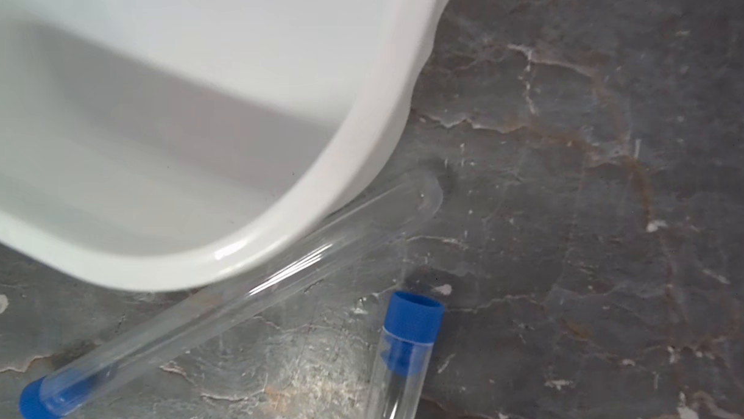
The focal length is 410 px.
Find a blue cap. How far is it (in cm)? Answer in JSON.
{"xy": [415, 312], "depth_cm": 11.9}
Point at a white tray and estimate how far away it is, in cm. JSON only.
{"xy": [122, 78], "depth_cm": 13.7}
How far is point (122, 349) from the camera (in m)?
0.151
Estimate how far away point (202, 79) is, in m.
0.132
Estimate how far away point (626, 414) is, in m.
0.116
